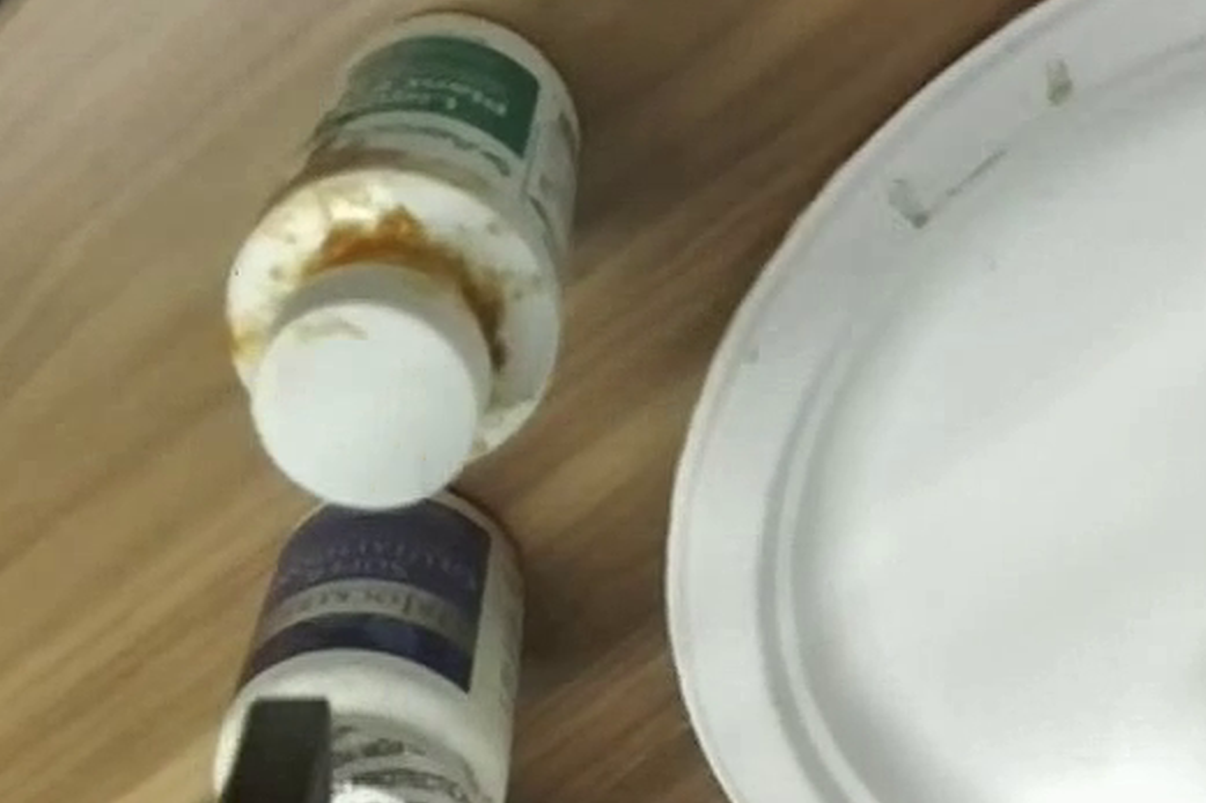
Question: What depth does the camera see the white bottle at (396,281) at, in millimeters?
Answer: 193

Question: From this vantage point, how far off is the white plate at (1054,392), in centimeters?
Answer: 28.2

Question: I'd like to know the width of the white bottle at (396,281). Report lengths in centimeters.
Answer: 3.8

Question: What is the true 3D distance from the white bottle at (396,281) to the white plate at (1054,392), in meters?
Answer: 0.139

